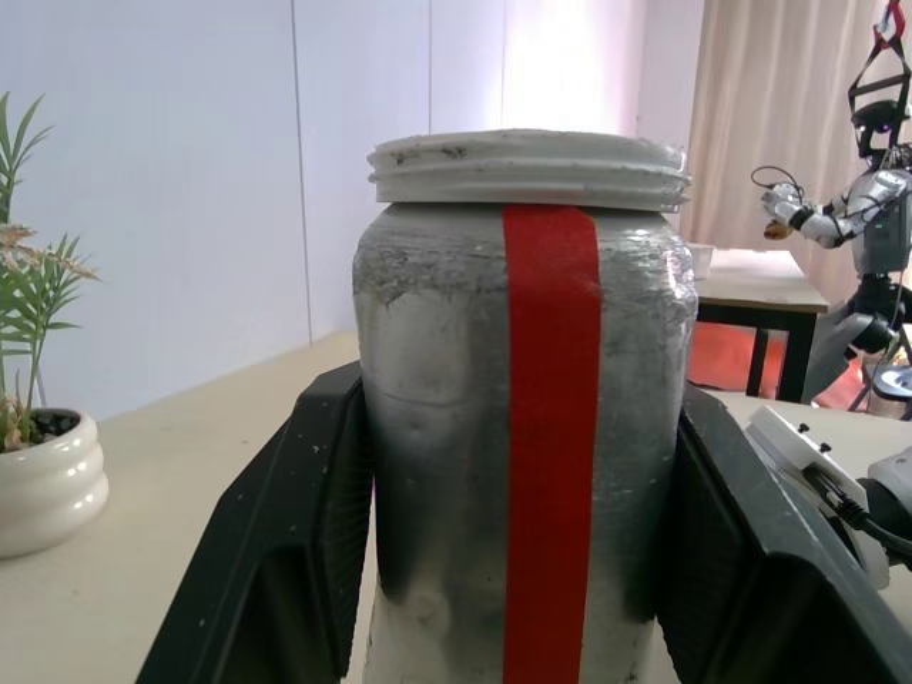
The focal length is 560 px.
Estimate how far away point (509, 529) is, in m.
0.067
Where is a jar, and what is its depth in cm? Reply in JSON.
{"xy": [520, 472], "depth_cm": 6.5}
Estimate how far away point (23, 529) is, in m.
0.387
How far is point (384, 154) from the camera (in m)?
0.070
